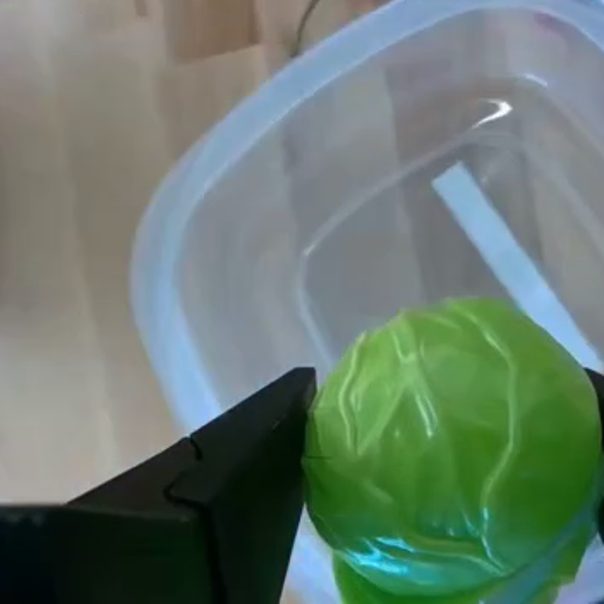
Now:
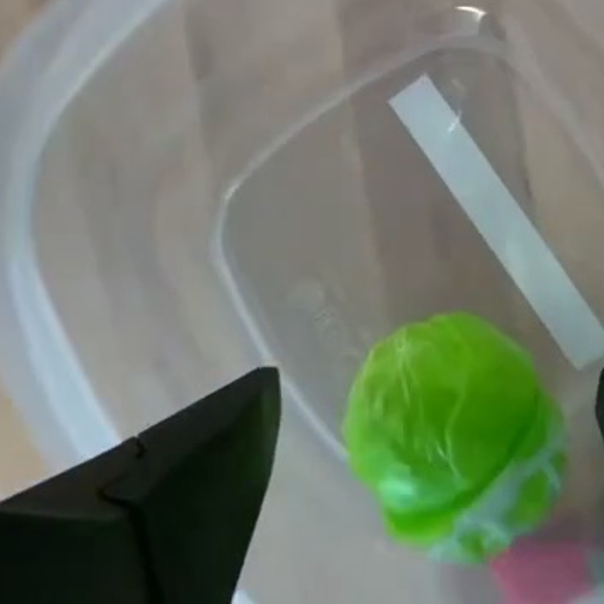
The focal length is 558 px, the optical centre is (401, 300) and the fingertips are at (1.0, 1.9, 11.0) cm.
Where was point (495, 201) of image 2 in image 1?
[513, 258]
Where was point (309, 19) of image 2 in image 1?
[371, 125]
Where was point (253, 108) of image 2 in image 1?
[327, 188]
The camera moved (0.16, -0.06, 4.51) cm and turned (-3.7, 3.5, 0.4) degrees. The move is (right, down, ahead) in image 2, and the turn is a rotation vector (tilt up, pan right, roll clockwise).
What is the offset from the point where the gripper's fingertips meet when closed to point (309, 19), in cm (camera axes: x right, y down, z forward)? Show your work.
In image 1: (371, 125)
Lens distortion: small
Corrected for the turn = (371, 125) rotated by (3.7, -3.5, -0.4) degrees = (334, 84)
Parallax in y = 84 − 19 = 65 px
Pixels from centre = 84 − 300 = -216 px
Depth = (focal length × move down − pixels from centre × move ahead) / parallax = (558 × (-0.06) − (-216) × 4.51) / 65 = (-33.48 − (-974.16)) / 65 = 940.68 / 65 = 14.5 cm
Right of the camera = (x − centre x) × depth / focal length = (309 − 401) × 14.5 / 558 = -2.4 cm
Down from the camera = (y − centre y) × depth / focal length = (19 − 300) × 14.5 / 558 = -7.3 cm
From the fingertips = (right, down, depth) − fingertips = (-2.4, -7.3, 14.5) − (1.0, 1.9, 11.0) = (-3.4, -9.2, 3.5) cm
Between the fingers? no
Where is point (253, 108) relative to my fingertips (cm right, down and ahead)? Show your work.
In image 1: (327, 188)
Lens distortion: small
Corrected for the turn = (327, 188) rotated by (3.7, -3.5, -0.4) degrees = (290, 149)
Parallax in y = 149 − 108 = 41 px
Pixels from centre = 149 − 300 = -151 px
Depth = (focal length × move down − pixels from centre × move ahead) / parallax = (558 × (-0.06) − (-151) × 4.51) / 41 = (-33.48 − (-681.01)) / 41 = 647.53 / 41 = 15.8 cm
Right of the camera = (x − centre x) × depth / focal length = (253 − 401) × 15.8 / 558 = -4.2 cm
Down from the camera = (y − centre y) × depth / focal length = (108 − 300) × 15.8 / 558 = -5.4 cm
From the fingertips = (right, down, depth) − fingertips = (-4.2, -5.4, 15.8) − (1.0, 1.9, 11.0) = (-5.2, -7.3, 4.8) cm
Between the fingers? no
